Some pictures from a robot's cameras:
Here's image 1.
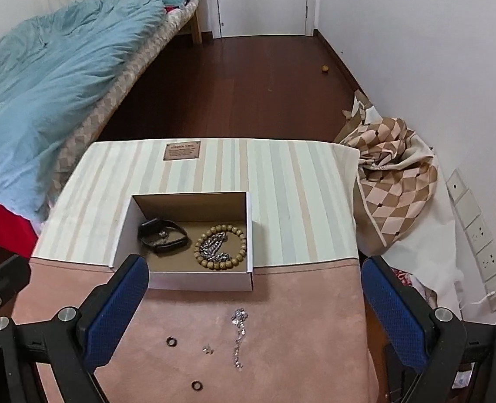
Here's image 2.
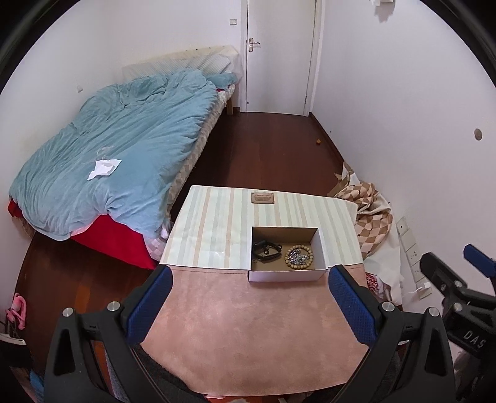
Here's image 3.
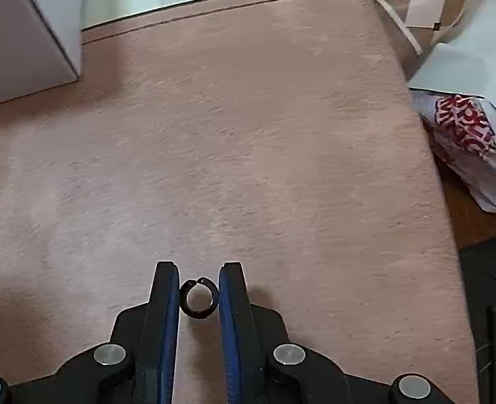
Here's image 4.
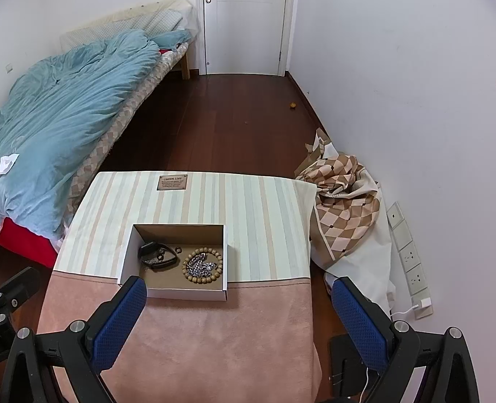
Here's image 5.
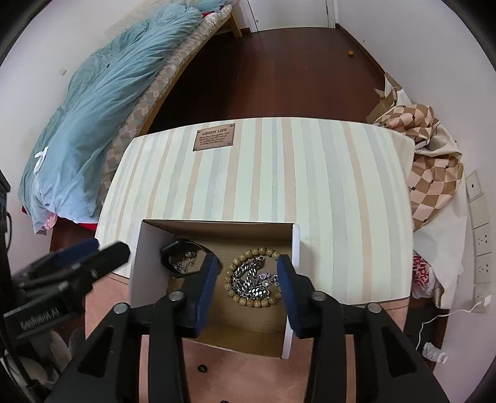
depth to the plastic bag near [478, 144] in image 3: 46.8 cm
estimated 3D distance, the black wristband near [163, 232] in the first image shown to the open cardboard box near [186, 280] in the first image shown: 11.3 cm
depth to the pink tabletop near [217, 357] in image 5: 19.4 cm
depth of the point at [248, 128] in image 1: 126.9 cm
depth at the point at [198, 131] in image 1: 127.8 cm
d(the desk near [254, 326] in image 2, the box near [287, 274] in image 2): 14.0 cm
